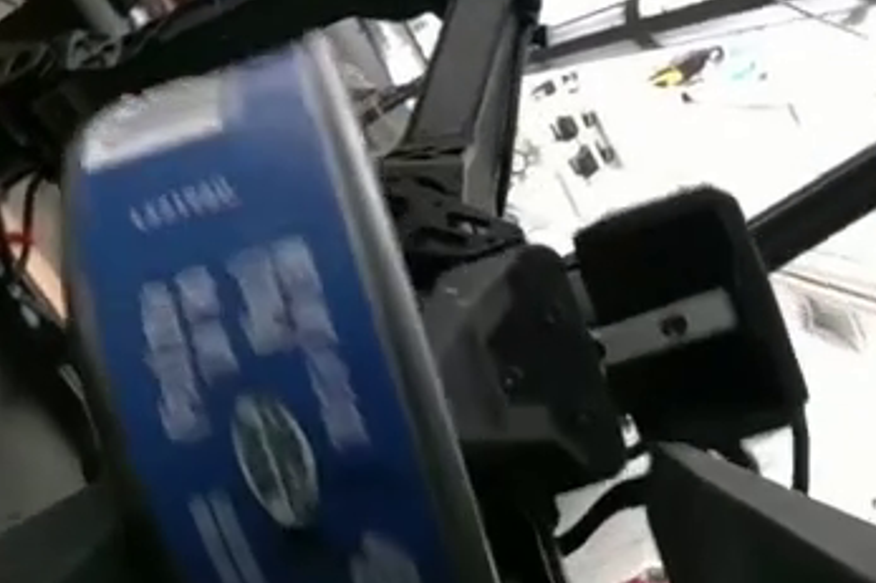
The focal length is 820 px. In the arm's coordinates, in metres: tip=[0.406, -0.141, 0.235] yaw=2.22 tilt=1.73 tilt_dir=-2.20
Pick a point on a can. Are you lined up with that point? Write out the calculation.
Can: pixel (268, 379)
Spot straight below the gripper: below the picture
Gap right in the picture ≈ -0.022 m
Gap up in the picture ≈ -0.031 m, after correcting for the viewing angle (in raw pixels, the point is above the landing spot)
Picture right, in the arm's axes = (cos(yaw), sin(yaw)) = (cos(2.22), sin(2.22)) = (-0.605, 0.797)
Picture up, in the arm's axes = (-sin(yaw), cos(yaw)) = (-0.797, -0.605)
Move = gap right × picture right + gap up × picture up = -0.022 × (-0.605, 0.797) + (-0.031) × (-0.797, -0.605) = (0.038, 0.001) m
Target = tip + move = (0.406, -0.141) + (0.038, 0.001) = (0.444, -0.140) m
Length of the move = √(0.038² + 0.001²) = 0.038 m
Lined up (within 0.02 m)? 0.038 ≥ 0.02, so no
